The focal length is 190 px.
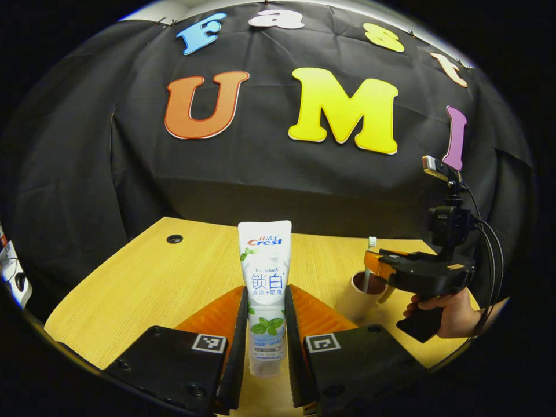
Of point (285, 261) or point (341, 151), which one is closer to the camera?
point (285, 261)

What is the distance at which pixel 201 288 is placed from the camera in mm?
332

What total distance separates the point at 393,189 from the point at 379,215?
0.374ft

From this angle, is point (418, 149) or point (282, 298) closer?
point (282, 298)

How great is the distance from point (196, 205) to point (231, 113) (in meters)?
0.36

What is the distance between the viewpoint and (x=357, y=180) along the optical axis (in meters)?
0.53

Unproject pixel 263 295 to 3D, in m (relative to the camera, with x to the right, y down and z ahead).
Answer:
(-0.010, 0.074, 0.125)

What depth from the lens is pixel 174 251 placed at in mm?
435

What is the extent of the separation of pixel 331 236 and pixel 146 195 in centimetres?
70.0

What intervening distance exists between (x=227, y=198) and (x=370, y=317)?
0.54m

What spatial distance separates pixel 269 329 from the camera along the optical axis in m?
0.12

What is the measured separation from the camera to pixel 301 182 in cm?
54.6

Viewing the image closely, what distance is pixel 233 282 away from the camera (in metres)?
0.37

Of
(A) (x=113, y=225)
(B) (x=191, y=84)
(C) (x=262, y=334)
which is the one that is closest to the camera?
(C) (x=262, y=334)

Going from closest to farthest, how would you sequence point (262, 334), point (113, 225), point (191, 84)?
point (262, 334) → point (191, 84) → point (113, 225)

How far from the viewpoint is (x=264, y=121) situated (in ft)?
1.63

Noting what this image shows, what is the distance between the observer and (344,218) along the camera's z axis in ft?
1.90

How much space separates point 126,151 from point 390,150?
0.93 meters

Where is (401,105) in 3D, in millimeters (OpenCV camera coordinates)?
(426, -404, 432)

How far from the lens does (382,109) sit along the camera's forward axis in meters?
0.44

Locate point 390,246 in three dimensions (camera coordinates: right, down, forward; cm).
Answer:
(40.0, 14.8, 55.6)

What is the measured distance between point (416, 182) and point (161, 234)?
87.0 centimetres
